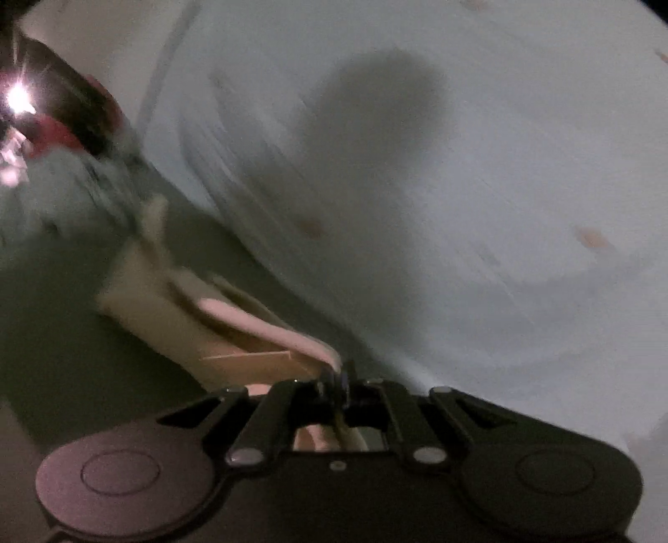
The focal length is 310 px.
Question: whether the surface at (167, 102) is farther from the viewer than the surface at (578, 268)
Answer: yep

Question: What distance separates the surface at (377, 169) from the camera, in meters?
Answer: approximately 0.499m

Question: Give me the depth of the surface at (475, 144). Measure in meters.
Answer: approximately 0.424m

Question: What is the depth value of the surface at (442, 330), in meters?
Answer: approximately 0.529m

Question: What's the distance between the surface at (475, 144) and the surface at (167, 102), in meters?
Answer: approximately 0.818m

